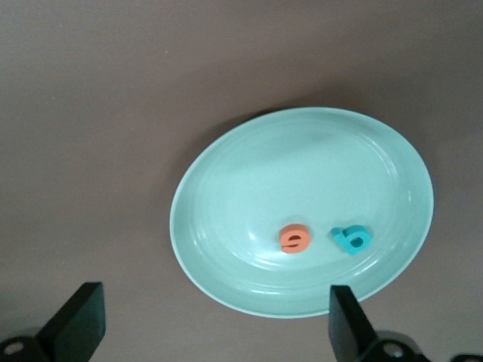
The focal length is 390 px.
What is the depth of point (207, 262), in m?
0.319
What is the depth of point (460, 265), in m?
0.354
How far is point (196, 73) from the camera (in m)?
0.257
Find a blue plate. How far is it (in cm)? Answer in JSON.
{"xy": [321, 169], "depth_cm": 29.1}
